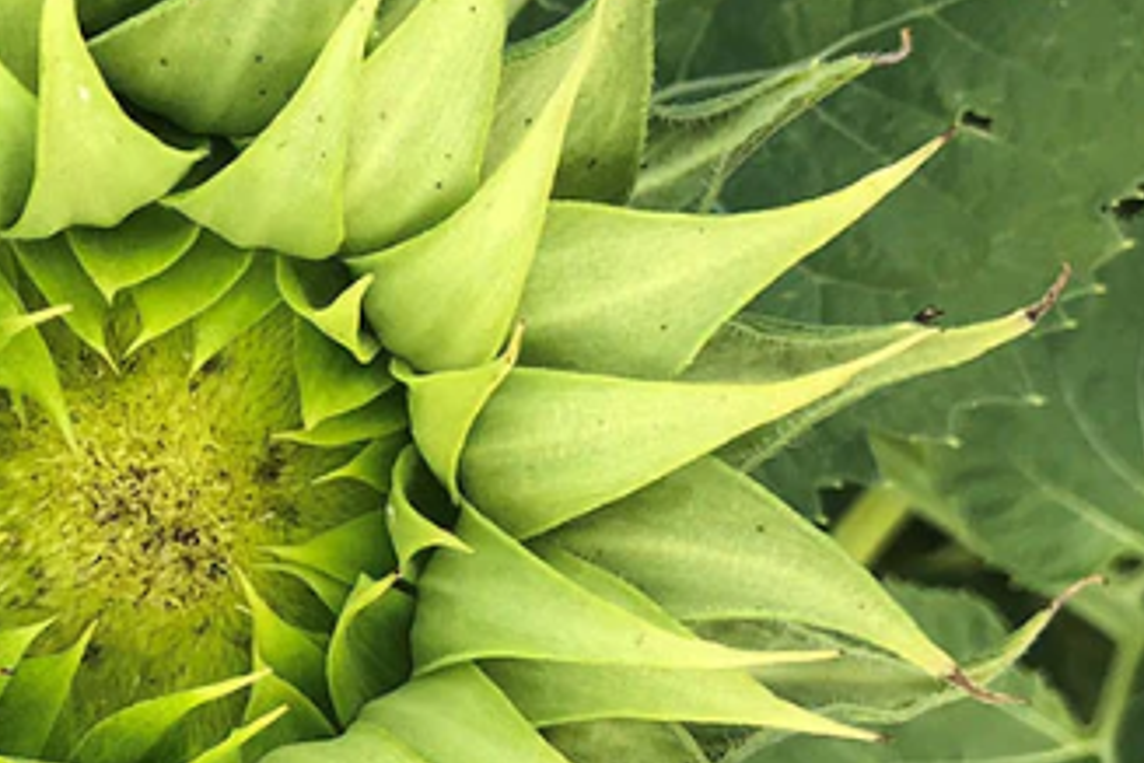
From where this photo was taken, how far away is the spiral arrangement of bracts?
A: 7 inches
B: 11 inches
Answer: B: 11 inches
